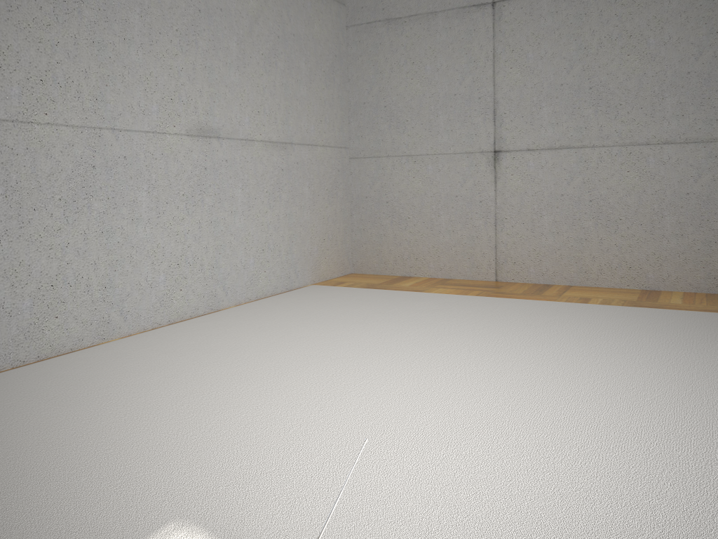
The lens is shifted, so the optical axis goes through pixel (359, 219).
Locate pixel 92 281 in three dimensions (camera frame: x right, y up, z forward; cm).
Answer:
(-145, -33, 338)

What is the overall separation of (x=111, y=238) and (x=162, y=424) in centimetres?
156

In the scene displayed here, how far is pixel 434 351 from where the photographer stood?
123 inches

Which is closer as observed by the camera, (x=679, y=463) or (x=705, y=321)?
(x=679, y=463)

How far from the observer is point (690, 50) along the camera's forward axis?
4.44m

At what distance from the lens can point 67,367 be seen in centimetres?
298

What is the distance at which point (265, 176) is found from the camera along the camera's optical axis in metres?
4.72

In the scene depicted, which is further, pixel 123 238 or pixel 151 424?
pixel 123 238

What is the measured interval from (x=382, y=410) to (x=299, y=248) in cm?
292

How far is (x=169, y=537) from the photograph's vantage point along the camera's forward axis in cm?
151

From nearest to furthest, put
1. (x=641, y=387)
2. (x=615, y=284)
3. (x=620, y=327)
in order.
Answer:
(x=641, y=387) < (x=620, y=327) < (x=615, y=284)

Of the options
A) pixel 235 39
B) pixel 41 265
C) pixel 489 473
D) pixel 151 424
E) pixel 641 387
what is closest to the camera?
pixel 489 473

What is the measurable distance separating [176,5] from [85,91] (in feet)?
3.04

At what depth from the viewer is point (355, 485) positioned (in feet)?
5.73

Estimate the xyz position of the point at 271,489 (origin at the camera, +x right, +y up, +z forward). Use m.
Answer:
(-0.25, -0.75, 1.73)

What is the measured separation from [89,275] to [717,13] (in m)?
4.45

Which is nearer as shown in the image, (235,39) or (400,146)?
(235,39)

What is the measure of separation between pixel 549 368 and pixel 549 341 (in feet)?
1.62

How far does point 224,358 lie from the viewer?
307 cm

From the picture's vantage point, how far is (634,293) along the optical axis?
4.56 metres

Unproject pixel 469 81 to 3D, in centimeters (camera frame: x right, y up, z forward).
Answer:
(93, 117, 524)

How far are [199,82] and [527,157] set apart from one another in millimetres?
2635

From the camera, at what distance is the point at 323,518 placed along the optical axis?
157cm
